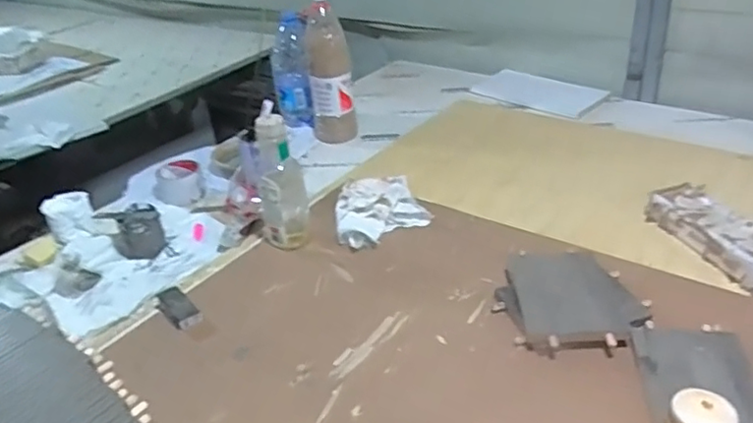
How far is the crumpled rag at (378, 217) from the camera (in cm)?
98.9
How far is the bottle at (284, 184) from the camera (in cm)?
89.3
